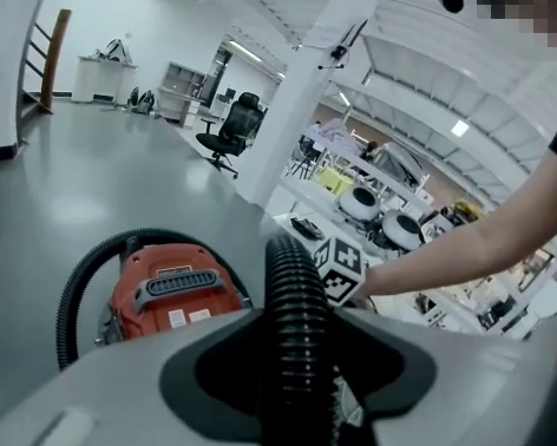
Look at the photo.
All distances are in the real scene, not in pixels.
The direct distance between the spot at (x=387, y=253) and the spot at (x=292, y=120) works out to 1.10 metres.
As the crow flies, the spot at (x=211, y=190) to the spot at (x=392, y=84) is 1.95 metres.
The z-distance from the camera to the spot at (x=292, y=120) is 1.16 metres.
Comparing how far the spot at (x=211, y=190) and the spot at (x=387, y=235) are from the camera, the nearer is the spot at (x=387, y=235).
Weighing the spot at (x=283, y=208) against the spot at (x=387, y=253) for camera distance, the nearer is the spot at (x=387, y=253).
The depth of the spot at (x=218, y=184) is 1.56 metres.
From the lens, the spot at (x=392, y=84) is about 1.24 metres away.
The distance from the spot at (x=283, y=208) to the spot at (x=387, y=235) is 1.30 metres.
